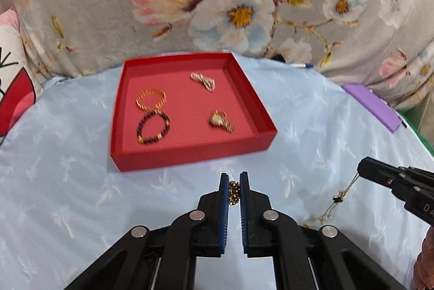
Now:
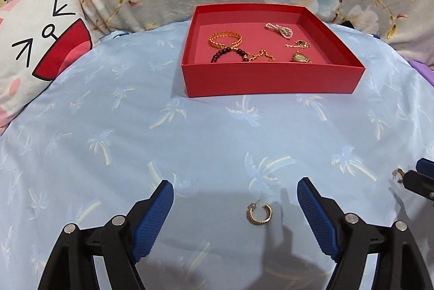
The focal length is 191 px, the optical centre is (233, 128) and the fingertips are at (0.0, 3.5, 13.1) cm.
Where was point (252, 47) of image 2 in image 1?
[175, 107]
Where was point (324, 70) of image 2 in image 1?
[233, 143]
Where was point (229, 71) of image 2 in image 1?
[148, 156]
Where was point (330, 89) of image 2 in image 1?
[244, 151]
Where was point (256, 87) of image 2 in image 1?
[174, 162]
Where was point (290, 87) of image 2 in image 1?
[205, 158]
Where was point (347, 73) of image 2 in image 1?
[257, 140]
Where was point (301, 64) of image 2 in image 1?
[210, 144]
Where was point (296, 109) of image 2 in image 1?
[209, 179]
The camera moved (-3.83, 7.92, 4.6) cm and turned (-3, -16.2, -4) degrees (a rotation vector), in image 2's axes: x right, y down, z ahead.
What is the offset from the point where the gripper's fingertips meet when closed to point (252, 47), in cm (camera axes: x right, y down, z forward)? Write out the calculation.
Same point in image 1: (175, 107)
Lens distortion: too large to triangulate
Estimated depth ~ 30.9 cm
Right of the camera ~ 3.3 cm
Down from the camera ~ -14.1 cm
Offset = (right, down, depth) - fingertips = (3.3, -14.1, 30.9) - (0.0, 3.5, 13.1) = (3.3, -17.6, 17.8) cm
Between the fingers? no
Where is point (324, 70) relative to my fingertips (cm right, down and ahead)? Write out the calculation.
Same point in image 1: (233, 143)
Lens distortion: too large to triangulate
Estimated depth ~ 20.9 cm
Right of the camera ~ 11.1 cm
Down from the camera ~ -7.2 cm
Offset = (right, down, depth) - fingertips = (11.1, -7.2, 20.9) - (0.0, 3.5, 13.1) = (11.1, -10.7, 7.8) cm
Between the fingers? no
